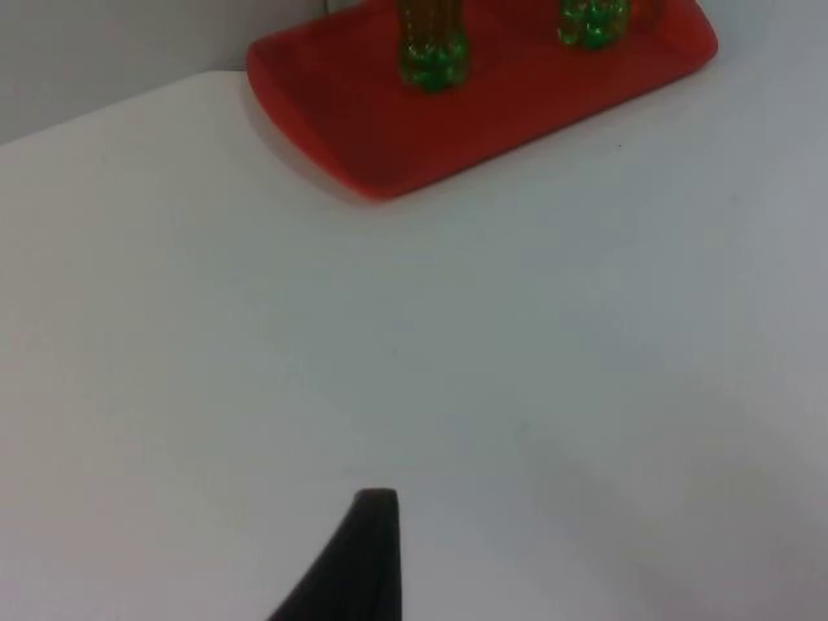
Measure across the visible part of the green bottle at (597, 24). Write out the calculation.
Physical span ~ 5.8 cm
Edges: (560, 24), (626, 24)
Apparent span = 626 - 560 = 66 px
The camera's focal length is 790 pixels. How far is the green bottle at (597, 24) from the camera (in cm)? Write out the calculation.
Depth = focal length * physical span / apparent span = 790 * 5.8 / 66 = 69.4 cm
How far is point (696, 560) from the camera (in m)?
0.411
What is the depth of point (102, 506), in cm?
45.4
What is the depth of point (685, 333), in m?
0.508
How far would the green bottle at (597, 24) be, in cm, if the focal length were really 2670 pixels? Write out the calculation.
Depth = focal length * physical span / apparent span = 2670 * 5.8 / 66 = 234.6 cm
